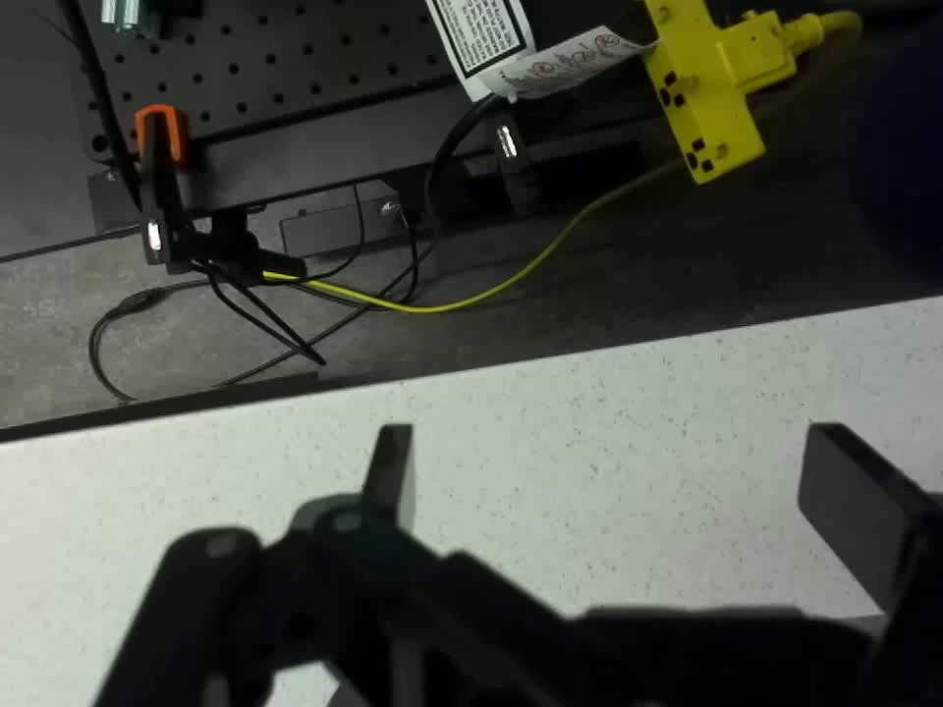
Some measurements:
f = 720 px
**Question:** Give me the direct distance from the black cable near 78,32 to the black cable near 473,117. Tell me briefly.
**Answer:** Approximately 10.7 in.

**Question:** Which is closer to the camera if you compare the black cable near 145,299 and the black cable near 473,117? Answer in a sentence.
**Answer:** The black cable near 473,117 is closer.

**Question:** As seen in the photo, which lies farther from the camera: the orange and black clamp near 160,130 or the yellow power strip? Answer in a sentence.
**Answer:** That's the orange and black clamp.

